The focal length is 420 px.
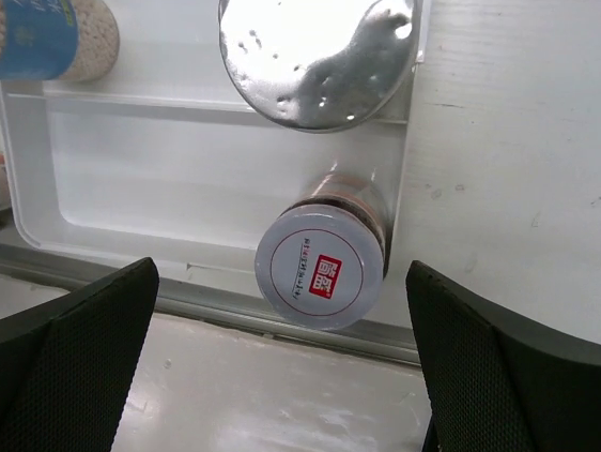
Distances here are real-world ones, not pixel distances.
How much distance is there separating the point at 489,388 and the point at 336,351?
9.74 inches

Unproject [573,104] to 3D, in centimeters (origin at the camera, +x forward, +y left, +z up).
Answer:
(24.1, -15.9, 7.0)

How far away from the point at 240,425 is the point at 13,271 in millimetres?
246

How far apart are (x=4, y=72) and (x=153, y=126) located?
0.095m

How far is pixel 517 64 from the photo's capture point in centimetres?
24.1

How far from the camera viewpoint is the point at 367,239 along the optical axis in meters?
0.188

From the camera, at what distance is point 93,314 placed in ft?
0.341

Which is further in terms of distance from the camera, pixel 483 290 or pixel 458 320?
pixel 483 290

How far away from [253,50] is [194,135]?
182mm

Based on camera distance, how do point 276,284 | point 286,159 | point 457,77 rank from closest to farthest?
point 276,284, point 457,77, point 286,159

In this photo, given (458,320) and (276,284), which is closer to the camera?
(458,320)

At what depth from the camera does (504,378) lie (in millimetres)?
80

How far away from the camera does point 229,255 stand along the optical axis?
0.996 ft

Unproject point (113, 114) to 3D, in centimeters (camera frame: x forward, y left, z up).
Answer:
(29.9, 13.4, 8.1)

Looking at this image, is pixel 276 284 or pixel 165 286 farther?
pixel 165 286

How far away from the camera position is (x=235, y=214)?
30.2cm

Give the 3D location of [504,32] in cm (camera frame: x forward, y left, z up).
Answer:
(23.8, -11.7, 11.1)

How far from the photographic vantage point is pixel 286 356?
1.078 ft

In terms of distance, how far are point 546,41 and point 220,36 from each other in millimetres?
204

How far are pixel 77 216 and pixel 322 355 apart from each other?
222 mm

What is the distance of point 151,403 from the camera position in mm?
373

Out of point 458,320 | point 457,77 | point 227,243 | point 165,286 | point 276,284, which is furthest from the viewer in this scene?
point 165,286

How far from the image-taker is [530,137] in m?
0.250
